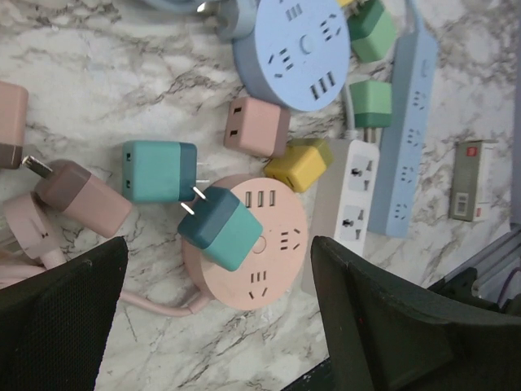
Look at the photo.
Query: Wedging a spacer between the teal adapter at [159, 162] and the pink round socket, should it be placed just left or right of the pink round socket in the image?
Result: left
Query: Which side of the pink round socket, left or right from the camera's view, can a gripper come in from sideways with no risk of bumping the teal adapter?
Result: right
